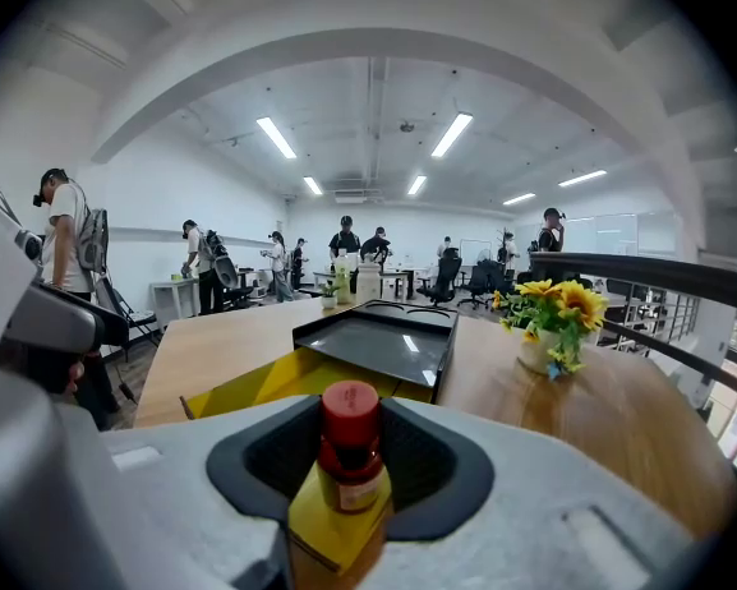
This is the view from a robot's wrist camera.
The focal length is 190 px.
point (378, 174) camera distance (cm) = 481
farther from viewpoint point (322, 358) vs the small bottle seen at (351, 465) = point (322, 358)
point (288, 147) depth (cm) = 256
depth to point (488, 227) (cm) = 522
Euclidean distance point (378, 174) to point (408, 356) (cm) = 568
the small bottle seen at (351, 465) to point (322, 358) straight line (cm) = 23
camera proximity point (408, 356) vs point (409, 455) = point (409, 455)
